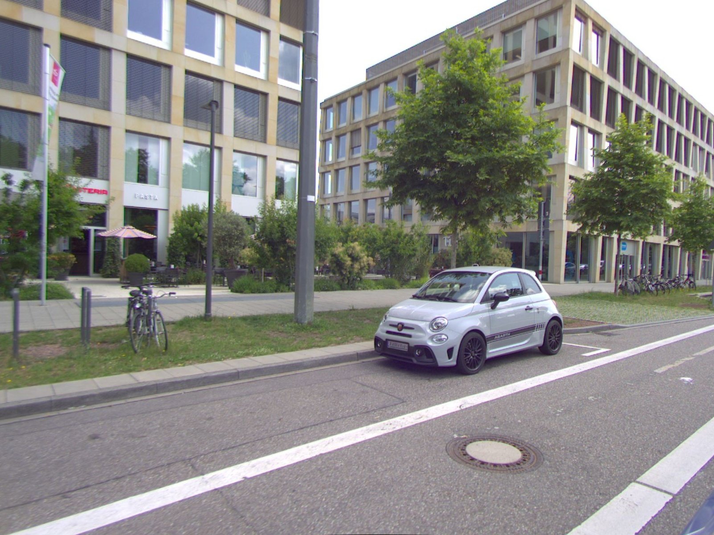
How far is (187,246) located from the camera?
2054cm

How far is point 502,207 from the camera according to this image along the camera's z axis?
1171cm

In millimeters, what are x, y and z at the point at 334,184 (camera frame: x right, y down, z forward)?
(-2486, -9118, 50730)

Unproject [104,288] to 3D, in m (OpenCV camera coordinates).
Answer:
(-9.26, 0.74, 16.82)

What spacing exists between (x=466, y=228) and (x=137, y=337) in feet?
31.2

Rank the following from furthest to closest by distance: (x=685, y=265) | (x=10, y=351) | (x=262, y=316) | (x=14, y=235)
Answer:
(x=685, y=265) → (x=14, y=235) → (x=262, y=316) → (x=10, y=351)

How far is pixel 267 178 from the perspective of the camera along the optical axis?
27.5 metres

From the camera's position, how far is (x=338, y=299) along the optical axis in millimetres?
14515

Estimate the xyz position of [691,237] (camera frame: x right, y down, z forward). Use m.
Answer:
(21.62, -1.88, 27.55)

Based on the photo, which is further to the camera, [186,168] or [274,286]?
[186,168]

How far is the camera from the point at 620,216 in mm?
19203

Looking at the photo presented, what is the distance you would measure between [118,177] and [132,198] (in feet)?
3.77

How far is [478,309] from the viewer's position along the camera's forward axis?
6373 mm

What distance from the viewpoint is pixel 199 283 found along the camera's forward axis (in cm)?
2075

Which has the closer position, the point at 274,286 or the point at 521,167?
the point at 521,167

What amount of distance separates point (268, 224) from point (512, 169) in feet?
27.3

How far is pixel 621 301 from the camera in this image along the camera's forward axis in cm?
1726

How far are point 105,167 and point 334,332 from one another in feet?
62.6

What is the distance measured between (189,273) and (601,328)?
1696 cm

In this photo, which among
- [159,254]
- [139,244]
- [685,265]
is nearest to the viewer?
[159,254]

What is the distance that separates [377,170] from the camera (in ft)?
42.3

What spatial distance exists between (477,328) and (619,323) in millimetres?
6664
